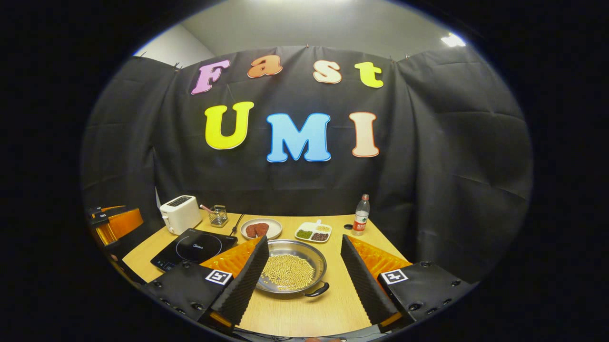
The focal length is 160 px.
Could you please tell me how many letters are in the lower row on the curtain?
There are three letters in the lower row.
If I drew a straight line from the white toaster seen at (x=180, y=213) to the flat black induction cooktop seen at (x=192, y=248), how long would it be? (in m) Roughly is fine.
They're about 0.24 meters apart.
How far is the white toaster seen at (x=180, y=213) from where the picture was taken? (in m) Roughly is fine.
Maybe 0.52 meters.
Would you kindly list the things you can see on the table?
On the table there are a white toaster, a black cooktop, a pan of pale yellow pieces, a plate of reddish-brown food, a divided dish, and a bottle, among other small items.
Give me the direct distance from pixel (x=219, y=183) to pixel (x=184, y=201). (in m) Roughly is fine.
About 0.28 meters.
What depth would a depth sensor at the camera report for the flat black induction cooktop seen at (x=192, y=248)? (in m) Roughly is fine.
Somewhere near 0.39 meters.
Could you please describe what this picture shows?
It is a fisheye view of a gripper's two jaws over a wooden table with kitchen items and food on it, in front of a black curtain decorated with colourful letters.
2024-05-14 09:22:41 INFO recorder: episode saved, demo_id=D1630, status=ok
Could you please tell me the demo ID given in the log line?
The demo ID in the log line is D1630.
